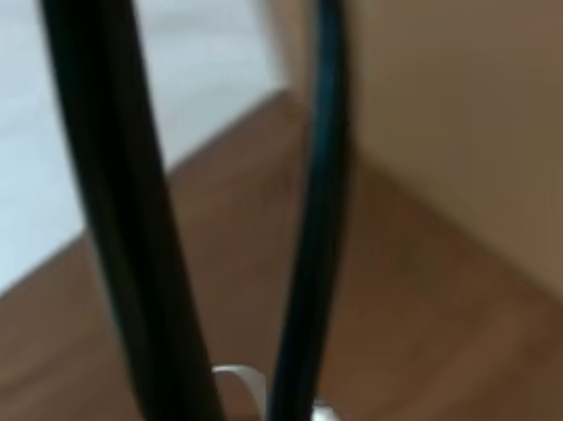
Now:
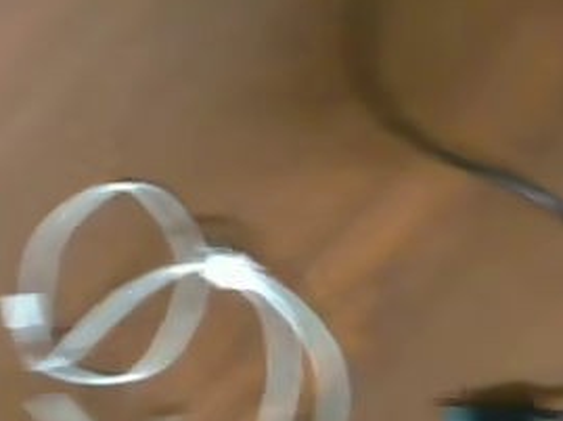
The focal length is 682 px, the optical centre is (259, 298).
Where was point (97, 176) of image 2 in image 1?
[214, 361]
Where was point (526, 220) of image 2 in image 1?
[500, 420]
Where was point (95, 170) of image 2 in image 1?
[213, 357]
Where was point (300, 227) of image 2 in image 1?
[356, 409]
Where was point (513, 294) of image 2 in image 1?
out of view
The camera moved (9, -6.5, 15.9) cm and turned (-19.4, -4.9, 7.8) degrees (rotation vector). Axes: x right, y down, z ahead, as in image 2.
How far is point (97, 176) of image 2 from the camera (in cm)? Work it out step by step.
Same point in image 1: (214, 361)
Lens distortion: small
Corrected for the turn = (214, 361) rotated by (19.4, 4.9, -7.8) degrees = (265, 129)
Parallax in x = 265 - 97 = 168 px
Pixels from centre = 265 - 259 = 6 px
Depth = (focal length × move right - pixels from centre × move ahead) / parallax = (682 × 9 - 6 × 15.9) / 168 = (6138 - 95.4) / 168 = 6042.6 / 168 = 36.0 cm
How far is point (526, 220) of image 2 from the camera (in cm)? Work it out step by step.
Same point in image 1: (500, 420)
Lens distortion: small
Corrected for the turn = (500, 420) rotated by (19.4, 4.9, -7.8) degrees = (569, 148)
Parallax in y = 148 - 220 = -72 px
Pixels from centre = 148 - 298 = -150 px
Depth = (focal length × move down - pixels from centre × move ahead) / parallax = (682 × (-6.5) - (-150) × 15.9) / (-72) = (-4433 - (-2385)) / (-72) = -2048 / (-72) = 28.4 cm
